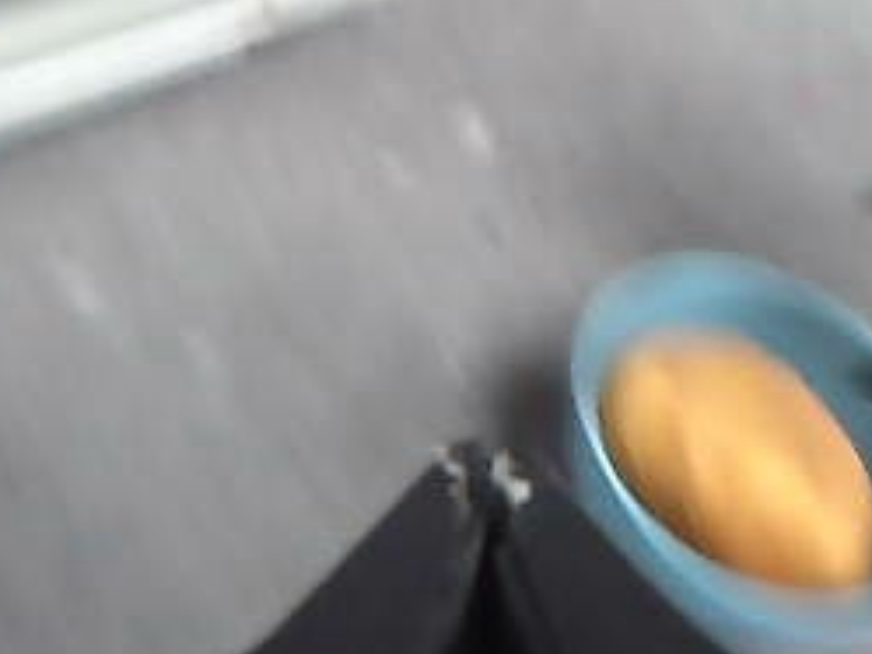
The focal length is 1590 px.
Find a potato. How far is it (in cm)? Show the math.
Pixel: (726, 445)
Opposite edges: (630, 349), (863, 582)
Apparent size = √((863 − 630)² + (582 − 349)²) = 330 px
Real size ≈ 9.5 cm
Depth = focal length × real size ÷ apparent size = 1590 × 9.5 ÷ 330 = 45.8 cm
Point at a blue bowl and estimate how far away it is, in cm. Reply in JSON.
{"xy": [674, 292], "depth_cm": 50.8}
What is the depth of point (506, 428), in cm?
51.8
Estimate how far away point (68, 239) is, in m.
0.51
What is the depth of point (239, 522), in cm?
46.3
